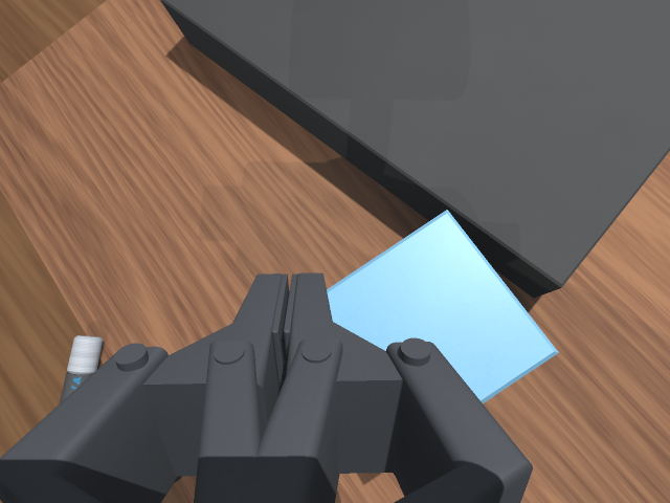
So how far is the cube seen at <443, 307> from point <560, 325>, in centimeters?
around 6.7 cm
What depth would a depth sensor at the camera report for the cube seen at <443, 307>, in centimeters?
around 11.5 cm
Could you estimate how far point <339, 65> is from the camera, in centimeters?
around 15.8 cm
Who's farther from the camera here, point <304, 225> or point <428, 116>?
point <304, 225>
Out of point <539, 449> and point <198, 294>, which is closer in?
point <539, 449>
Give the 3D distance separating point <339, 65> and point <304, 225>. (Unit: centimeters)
around 6.4 cm
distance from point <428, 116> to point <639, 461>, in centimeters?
around 13.7 cm
